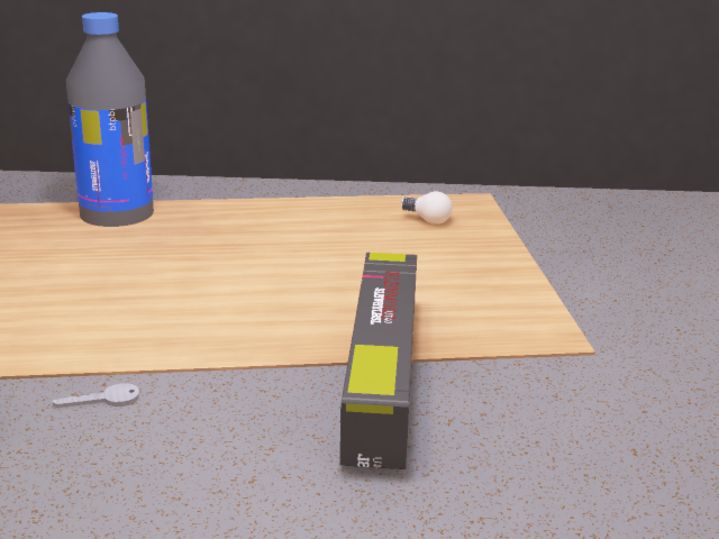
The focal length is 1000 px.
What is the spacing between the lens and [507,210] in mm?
979

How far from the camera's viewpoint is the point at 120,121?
2.876 ft

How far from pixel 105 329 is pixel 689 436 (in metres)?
0.415

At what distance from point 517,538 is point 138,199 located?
1.694ft

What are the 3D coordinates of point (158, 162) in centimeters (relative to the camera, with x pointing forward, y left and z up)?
(135.7, 27.2, 14.6)

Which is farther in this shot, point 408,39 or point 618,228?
point 408,39

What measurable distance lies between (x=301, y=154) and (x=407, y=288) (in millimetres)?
668

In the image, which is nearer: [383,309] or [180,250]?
[383,309]

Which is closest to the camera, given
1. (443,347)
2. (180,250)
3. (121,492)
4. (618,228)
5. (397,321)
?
(121,492)

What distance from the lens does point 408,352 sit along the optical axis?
0.628m

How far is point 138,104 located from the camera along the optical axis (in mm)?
886

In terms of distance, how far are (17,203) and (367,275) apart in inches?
16.26

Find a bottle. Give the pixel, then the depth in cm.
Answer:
[109,128], 87.5 cm

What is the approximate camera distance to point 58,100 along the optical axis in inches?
52.14

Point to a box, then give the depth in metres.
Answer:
[380,365], 0.612 metres

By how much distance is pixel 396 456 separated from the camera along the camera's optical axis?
0.587m

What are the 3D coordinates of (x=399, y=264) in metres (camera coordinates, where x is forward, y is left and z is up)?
(0.746, -0.030, 0.004)

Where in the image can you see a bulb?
[429,207]

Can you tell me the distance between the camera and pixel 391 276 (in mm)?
727

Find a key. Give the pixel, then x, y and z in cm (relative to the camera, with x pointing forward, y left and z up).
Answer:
[108,396], at (65.3, 16.4, -8.3)

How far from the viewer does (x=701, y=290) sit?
0.826m
